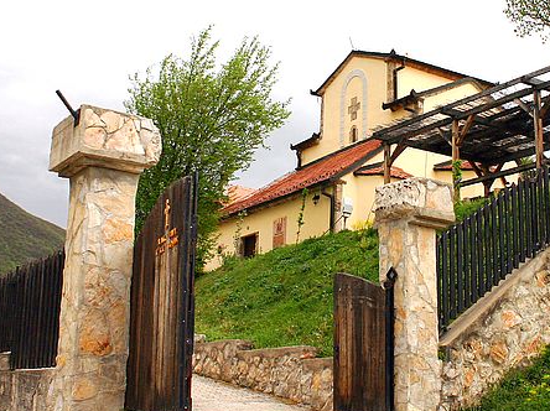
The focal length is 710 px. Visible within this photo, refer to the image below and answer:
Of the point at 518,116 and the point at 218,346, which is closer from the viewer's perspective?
the point at 218,346

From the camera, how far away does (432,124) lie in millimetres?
17094

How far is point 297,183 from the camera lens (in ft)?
80.6

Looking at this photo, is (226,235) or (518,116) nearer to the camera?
(518,116)

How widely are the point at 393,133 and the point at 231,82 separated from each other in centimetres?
650

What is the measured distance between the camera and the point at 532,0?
25164mm

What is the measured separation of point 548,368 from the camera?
7.96 m

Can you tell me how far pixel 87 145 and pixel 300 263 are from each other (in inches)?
442

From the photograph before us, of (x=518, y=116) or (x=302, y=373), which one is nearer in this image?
(x=302, y=373)

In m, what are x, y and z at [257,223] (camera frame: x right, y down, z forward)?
(-0.63, 0.63, 25.71)

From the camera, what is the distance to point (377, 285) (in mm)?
7848

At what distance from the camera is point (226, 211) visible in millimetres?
27310

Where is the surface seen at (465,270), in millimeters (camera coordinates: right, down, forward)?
(2224, 757, 8206)

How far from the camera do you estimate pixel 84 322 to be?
17.5ft

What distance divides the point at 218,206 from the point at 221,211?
382 centimetres

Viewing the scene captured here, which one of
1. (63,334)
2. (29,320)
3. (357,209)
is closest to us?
(63,334)

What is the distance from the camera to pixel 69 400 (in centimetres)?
518

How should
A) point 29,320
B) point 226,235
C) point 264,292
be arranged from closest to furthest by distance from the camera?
point 29,320 → point 264,292 → point 226,235

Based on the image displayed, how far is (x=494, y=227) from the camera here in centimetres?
845

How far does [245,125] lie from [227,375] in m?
12.1

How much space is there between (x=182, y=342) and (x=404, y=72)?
71.9ft

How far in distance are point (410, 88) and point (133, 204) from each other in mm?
20669

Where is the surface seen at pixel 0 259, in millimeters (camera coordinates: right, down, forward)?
(-18387, 3580, 48972)
